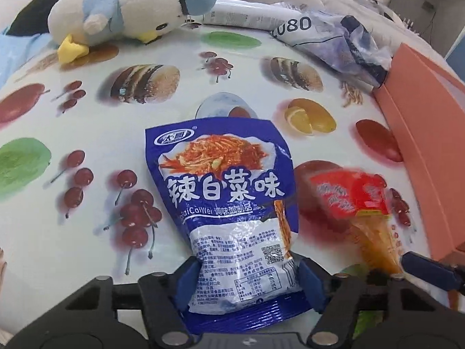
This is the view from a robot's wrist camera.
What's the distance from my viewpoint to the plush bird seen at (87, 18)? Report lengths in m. 0.215 m
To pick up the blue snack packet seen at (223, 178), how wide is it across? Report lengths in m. 0.086 m
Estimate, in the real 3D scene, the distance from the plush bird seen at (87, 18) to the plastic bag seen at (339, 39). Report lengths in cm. 38.8 cm
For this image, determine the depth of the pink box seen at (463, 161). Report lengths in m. 0.195 m
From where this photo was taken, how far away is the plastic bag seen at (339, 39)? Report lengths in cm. 34.3 cm
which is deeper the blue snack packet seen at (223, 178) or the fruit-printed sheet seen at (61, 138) The fruit-printed sheet
